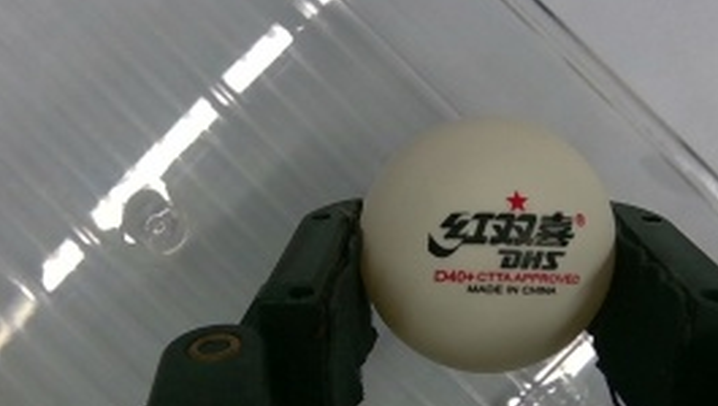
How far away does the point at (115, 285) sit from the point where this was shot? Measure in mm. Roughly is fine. 164
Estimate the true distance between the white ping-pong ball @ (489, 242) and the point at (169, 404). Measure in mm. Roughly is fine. 46
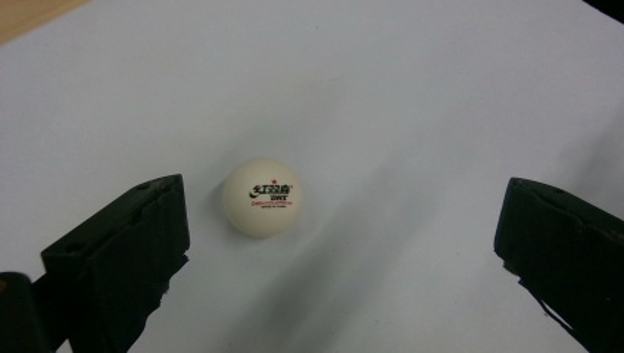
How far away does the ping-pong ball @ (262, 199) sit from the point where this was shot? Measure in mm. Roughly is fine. 142
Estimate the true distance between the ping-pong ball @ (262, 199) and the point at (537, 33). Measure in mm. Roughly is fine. 263
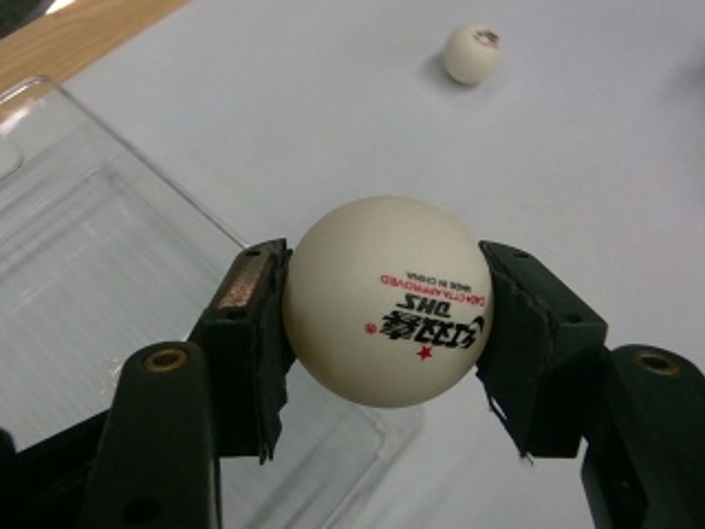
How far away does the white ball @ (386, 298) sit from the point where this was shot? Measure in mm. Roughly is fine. 69
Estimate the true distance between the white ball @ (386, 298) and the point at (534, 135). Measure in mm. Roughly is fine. 312
